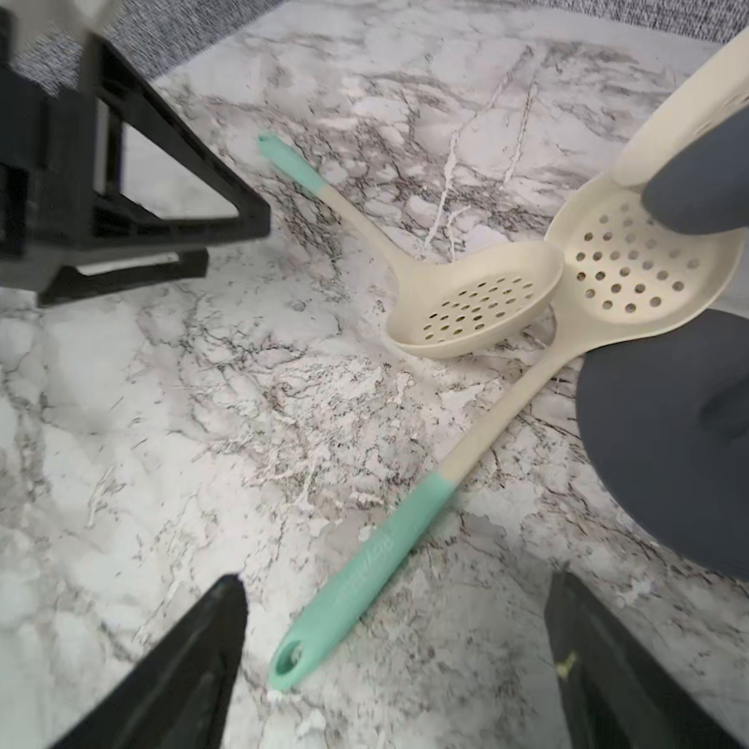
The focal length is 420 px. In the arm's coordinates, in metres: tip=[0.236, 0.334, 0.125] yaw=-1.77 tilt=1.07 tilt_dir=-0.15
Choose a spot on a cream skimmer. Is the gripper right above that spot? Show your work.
Cream skimmer: at (462, 466)
Going straight down, the gripper lands at: (426, 638)
Gap right in the picture ≈ 0.021 m
Gap up in the picture ≈ 0.068 m
Picture right, in the arm's axes = (cos(yaw), sin(yaw)) = (cos(-1.77), sin(-1.77)) = (-0.198, -0.980)
Picture up, in the arm's axes = (-sin(yaw), cos(yaw)) = (0.980, -0.198)
Move = gap right × picture right + gap up × picture up = 0.021 × (-0.198, -0.980) + 0.068 × (0.980, -0.198) = (0.062, -0.034) m
Target = tip + move = (0.236, 0.334) + (0.062, -0.034) = (0.298, 0.300) m
Distance to move = √(0.062² + (-0.034)²) = 0.071 m
Lined up (within 0.02 m)? 0.071 ≥ 0.02, so no
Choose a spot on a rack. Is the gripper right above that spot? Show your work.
Rack: at (723, 440)
Going straight down, the gripper lands at: (426, 638)
Gap right in the picture ≈ 0.156 m
Gap up in the picture ≈ 0.080 m
Picture right, in the arm's axes = (cos(yaw), sin(yaw)) = (cos(-1.77), sin(-1.77)) = (-0.198, -0.980)
Picture up, in the arm's axes = (-sin(yaw), cos(yaw)) = (0.980, -0.198)
Move = gap right × picture right + gap up × picture up = 0.156 × (-0.198, -0.980) + 0.080 × (0.980, -0.198) = (0.048, -0.169) m
Target = tip + move = (0.236, 0.334) + (0.048, -0.169) = (0.284, 0.165) m
Distance to move = √(0.048² + (-0.169)²) = 0.176 m
Lined up (within 0.02 m)? 0.176 ≥ 0.02, so no
